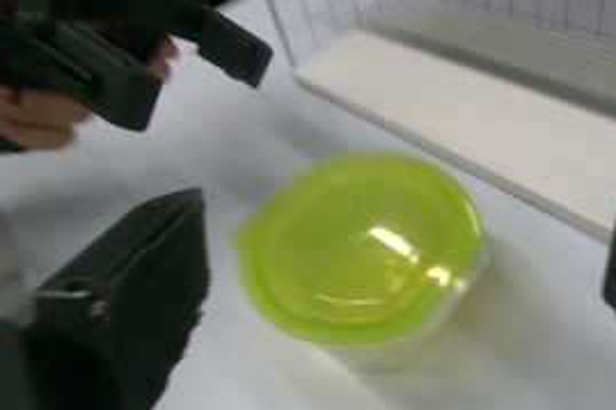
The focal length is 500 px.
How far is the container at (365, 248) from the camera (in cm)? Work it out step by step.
Actual size ≈ 9.9 cm
Opposite edges: (287, 331), (446, 173)
Size in pixels = sqrt((446 - 287)^2 + (331 - 173)^2) = 224 px
Depth = focal length * actual size / size in pixels = 500 * 9.9 / 224 = 22.1 cm
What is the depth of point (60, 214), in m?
0.38
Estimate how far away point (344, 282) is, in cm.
22.2
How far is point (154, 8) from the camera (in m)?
0.24
